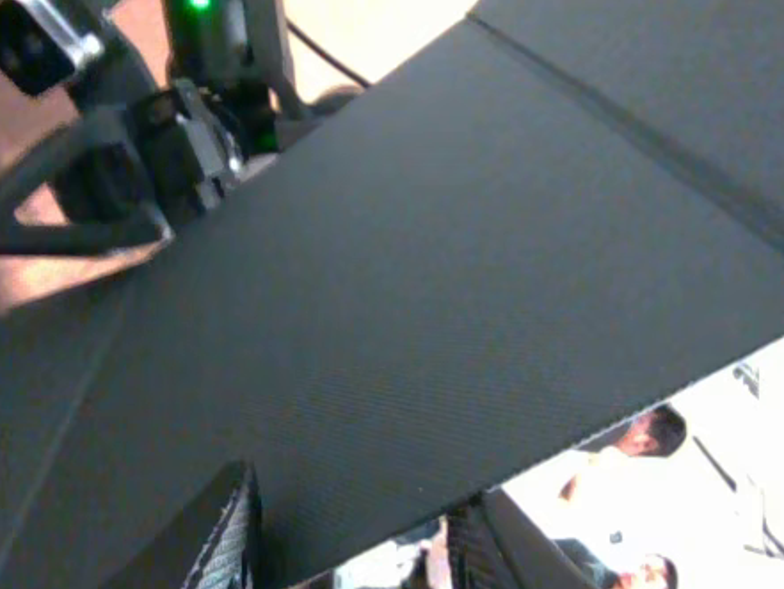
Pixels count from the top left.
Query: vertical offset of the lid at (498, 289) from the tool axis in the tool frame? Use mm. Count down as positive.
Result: -26
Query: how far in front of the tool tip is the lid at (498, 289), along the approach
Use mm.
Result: 24
